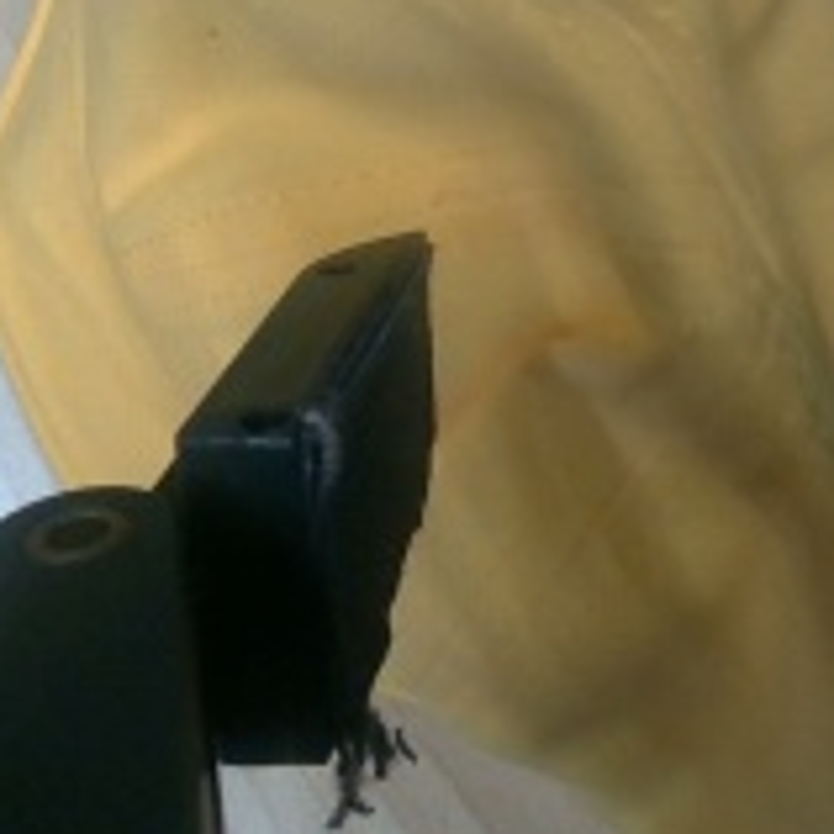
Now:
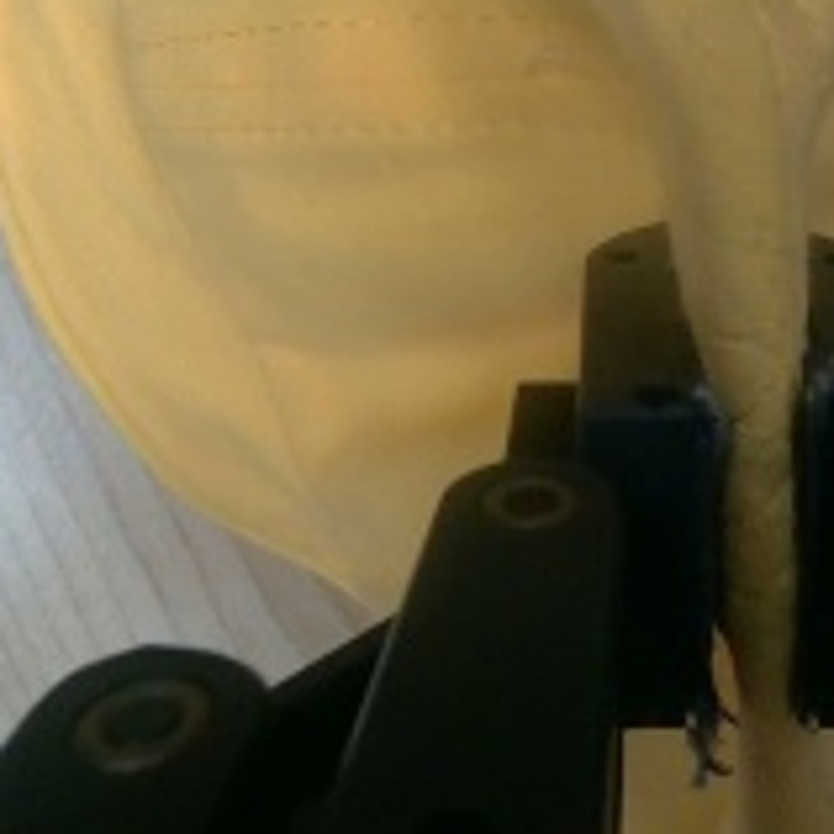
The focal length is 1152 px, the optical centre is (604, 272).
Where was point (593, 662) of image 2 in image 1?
on the gripper
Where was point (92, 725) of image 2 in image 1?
on the gripper
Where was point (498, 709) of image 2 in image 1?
on the gripper
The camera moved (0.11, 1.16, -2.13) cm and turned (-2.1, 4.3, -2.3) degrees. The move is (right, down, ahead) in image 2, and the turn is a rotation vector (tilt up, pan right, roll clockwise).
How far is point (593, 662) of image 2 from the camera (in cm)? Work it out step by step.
In image 1: it moves with the camera, so can't triangulate
Depth by eye ≈ 5.9 cm
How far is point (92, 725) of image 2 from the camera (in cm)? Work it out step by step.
In image 1: it moves with the camera, so can't triangulate
Depth by eye ≈ 5.8 cm
